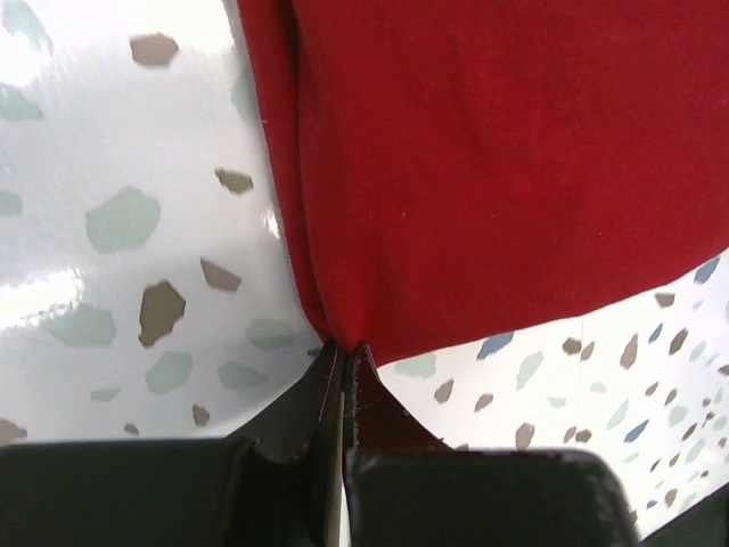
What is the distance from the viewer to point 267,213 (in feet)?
0.421

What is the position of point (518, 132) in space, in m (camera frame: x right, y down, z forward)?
(0.049, -0.048, 0.147)

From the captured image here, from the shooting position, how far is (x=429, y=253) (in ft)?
0.490

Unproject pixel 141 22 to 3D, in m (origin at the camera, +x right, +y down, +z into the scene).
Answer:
(-0.053, -0.059, 0.101)

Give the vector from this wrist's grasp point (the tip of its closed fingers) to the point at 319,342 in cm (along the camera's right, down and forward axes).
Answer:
(-1.0, -0.2, 0.3)

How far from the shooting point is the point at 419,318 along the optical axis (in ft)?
0.512

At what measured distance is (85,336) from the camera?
0.121 metres

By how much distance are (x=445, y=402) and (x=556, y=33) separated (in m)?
0.141

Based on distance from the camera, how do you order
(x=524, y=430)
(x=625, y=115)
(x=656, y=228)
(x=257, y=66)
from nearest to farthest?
1. (x=257, y=66)
2. (x=625, y=115)
3. (x=656, y=228)
4. (x=524, y=430)

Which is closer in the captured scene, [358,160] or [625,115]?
[358,160]

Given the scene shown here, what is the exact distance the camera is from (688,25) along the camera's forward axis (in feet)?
0.526

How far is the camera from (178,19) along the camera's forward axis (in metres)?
0.103

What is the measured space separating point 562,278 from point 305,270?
0.339ft

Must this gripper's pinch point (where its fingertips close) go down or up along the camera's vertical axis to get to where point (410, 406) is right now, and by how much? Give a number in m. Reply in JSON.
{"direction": "down", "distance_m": 0.028}

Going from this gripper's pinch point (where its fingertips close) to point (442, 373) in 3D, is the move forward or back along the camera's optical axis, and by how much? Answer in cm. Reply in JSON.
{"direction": "forward", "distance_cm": 3.2}

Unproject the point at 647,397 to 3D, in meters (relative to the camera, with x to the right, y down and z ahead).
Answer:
(0.159, 0.069, 0.253)

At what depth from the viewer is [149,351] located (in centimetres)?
12.9

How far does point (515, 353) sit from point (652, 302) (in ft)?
0.280

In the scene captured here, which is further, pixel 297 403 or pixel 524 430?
pixel 524 430

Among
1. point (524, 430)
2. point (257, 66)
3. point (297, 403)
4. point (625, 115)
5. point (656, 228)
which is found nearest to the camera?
point (297, 403)

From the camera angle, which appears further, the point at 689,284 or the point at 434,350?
the point at 689,284

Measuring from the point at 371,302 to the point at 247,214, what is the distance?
0.048 meters

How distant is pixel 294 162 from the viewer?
0.124m

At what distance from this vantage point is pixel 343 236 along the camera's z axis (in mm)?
134

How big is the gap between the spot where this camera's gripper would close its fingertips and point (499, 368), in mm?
79

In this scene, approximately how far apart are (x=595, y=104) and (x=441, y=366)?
112 mm

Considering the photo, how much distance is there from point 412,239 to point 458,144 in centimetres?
3.3
